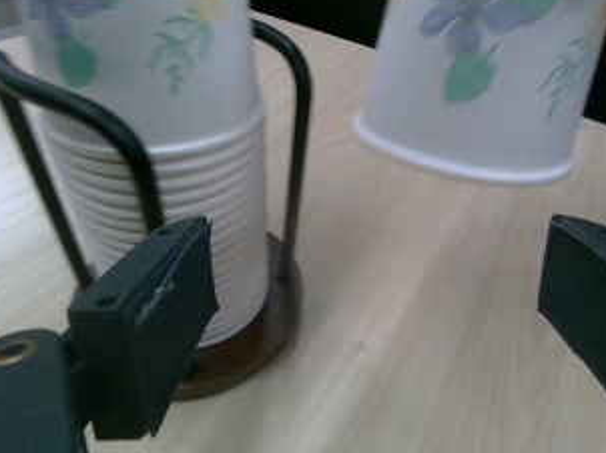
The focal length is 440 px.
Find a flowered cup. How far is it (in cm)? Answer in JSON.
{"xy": [492, 35], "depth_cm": 11.0}
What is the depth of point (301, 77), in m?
0.15
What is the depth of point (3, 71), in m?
0.11
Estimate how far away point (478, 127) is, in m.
0.12
